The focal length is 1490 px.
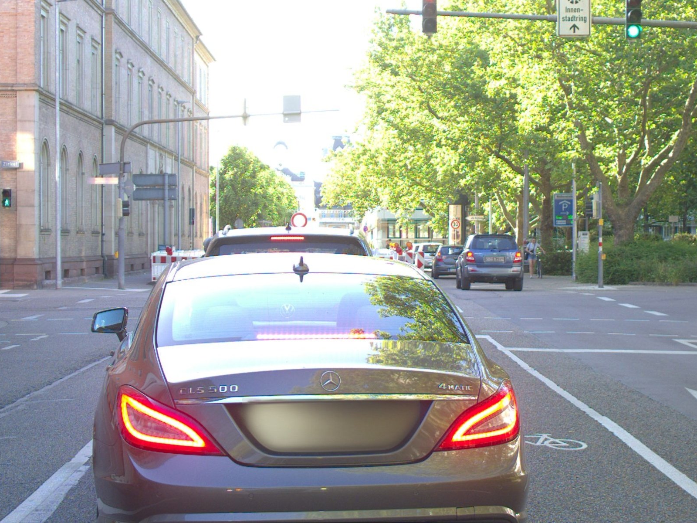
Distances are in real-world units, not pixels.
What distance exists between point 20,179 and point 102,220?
937cm

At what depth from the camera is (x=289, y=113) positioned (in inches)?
1884

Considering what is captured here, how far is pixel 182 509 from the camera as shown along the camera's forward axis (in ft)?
18.4

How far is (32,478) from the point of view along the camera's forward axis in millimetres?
9672

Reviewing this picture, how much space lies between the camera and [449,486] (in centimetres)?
565

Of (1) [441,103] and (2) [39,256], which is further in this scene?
(1) [441,103]

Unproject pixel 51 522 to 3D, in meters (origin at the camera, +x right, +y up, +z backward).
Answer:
(-1.60, -1.40, -8.05)

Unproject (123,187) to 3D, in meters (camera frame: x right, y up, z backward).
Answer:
(-8.55, 2.81, -56.77)

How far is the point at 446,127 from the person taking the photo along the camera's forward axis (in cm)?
7234

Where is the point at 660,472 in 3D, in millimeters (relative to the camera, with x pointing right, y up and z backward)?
(2089, -1401, -9987)

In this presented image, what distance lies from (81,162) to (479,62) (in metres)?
22.6

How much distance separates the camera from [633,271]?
167 feet

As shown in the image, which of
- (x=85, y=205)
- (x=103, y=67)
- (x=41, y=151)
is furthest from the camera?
(x=103, y=67)

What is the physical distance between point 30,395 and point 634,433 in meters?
6.28

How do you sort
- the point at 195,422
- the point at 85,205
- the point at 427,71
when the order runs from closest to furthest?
the point at 195,422 → the point at 85,205 → the point at 427,71

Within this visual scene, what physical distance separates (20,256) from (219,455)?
3982cm

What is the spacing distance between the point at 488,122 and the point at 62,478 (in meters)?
57.4

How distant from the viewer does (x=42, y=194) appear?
145 ft

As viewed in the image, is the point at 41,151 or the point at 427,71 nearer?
the point at 41,151

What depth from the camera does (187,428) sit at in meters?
5.75

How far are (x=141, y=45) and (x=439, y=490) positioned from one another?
5666 centimetres

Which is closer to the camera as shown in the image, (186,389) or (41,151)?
(186,389)

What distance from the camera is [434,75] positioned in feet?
232
